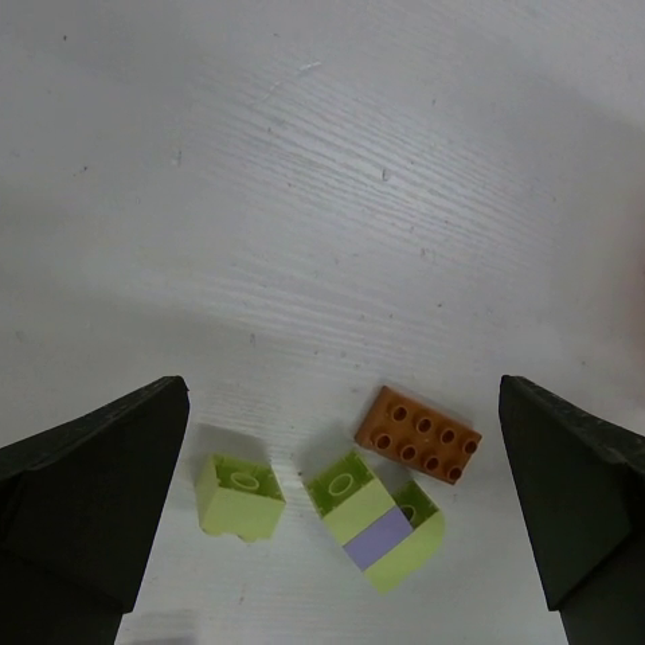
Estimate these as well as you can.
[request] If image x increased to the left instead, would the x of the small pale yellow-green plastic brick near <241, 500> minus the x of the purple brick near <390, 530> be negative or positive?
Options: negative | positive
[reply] positive
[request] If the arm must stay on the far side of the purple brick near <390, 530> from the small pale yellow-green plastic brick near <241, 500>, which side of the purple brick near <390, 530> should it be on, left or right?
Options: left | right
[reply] right
